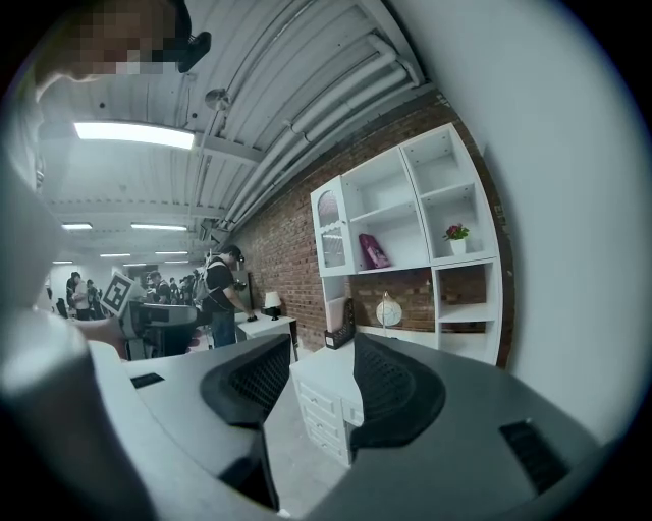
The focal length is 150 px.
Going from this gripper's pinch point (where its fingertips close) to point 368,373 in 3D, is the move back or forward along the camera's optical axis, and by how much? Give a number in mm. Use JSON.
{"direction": "back", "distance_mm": 29}

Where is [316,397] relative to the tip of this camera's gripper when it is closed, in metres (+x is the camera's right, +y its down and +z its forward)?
(-0.026, 0.677, 0.539)

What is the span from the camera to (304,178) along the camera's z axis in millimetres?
1749

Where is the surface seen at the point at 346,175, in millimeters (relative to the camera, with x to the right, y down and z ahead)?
(162, -558, 939)

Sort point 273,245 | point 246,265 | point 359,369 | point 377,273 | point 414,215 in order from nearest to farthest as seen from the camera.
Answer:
point 359,369, point 414,215, point 377,273, point 273,245, point 246,265

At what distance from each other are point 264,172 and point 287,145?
660 millimetres

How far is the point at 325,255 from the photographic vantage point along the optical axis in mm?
1074

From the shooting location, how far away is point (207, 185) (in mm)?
2220

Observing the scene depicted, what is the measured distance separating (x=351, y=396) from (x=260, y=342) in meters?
0.723

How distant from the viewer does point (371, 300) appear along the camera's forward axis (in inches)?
46.25

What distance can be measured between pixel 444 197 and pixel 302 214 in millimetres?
1453

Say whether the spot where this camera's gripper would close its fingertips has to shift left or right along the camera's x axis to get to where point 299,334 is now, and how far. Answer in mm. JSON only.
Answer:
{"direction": "left", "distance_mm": 299}

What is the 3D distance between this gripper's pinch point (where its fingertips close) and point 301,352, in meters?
2.118

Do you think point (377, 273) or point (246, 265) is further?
point (246, 265)

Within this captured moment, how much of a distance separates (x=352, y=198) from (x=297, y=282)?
3.945 feet

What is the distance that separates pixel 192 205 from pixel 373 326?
152.04 inches

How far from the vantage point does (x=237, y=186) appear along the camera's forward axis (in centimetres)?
247.6

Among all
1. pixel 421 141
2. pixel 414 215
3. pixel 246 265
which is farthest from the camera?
pixel 246 265

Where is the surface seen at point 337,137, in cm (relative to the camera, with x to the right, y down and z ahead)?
(15.7, -125.4, 133.6)

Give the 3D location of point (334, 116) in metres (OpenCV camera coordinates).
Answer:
(0.101, -1.193, 1.003)

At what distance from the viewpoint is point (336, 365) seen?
781 millimetres

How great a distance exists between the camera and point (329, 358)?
2.854ft

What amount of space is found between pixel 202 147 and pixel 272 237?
4.971ft

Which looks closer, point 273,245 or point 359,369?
point 359,369

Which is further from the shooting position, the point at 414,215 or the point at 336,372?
the point at 414,215

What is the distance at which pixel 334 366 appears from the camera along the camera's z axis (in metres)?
0.774

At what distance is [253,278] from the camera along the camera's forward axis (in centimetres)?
286.3
